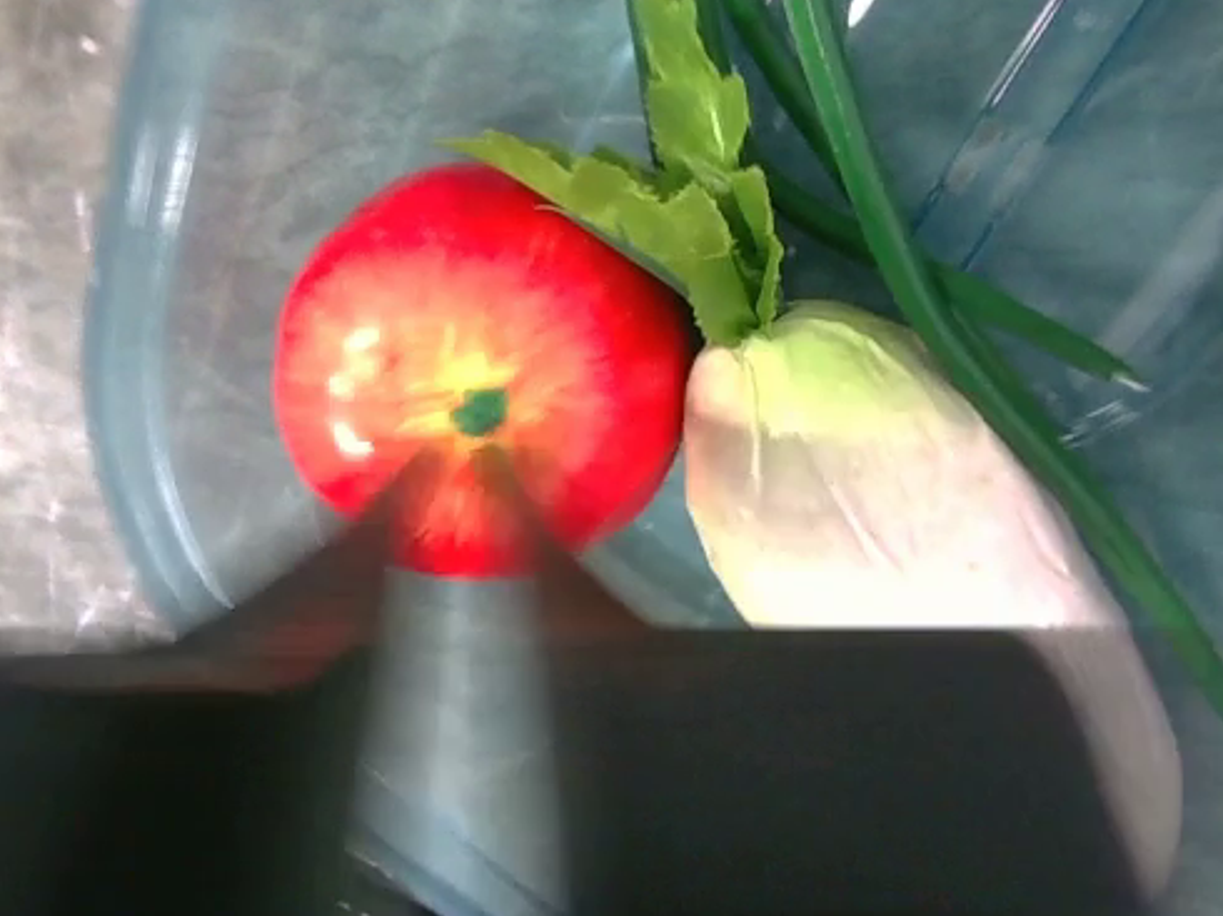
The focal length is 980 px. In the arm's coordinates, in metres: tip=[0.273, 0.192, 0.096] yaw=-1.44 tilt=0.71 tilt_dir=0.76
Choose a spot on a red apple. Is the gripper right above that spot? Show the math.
Red apple: pixel (460, 320)
Going straight down, the gripper lands at: (645, 323)
Gap right in the picture ≈ -0.006 m
Gap up in the picture ≈ 0.019 m
Picture right, in the arm's axes = (cos(yaw), sin(yaw)) = (cos(-1.44), sin(-1.44)) = (0.130, -0.991)
Picture up, in the arm's axes = (-sin(yaw), cos(yaw)) = (0.991, 0.130)
Move = gap right * picture right + gap up * picture up = -0.006 * (0.130, -0.991) + 0.019 * (0.991, 0.130) = (0.018, 0.008) m
New position = tip + move = (0.273, 0.192) + (0.018, 0.008) = (0.291, 0.200) m
Distance to move = sqrt(0.018^2 + 0.008^2) = 0.01970 m
Lined up (within 0.02 m)? 0.01970 < 0.02, so yes
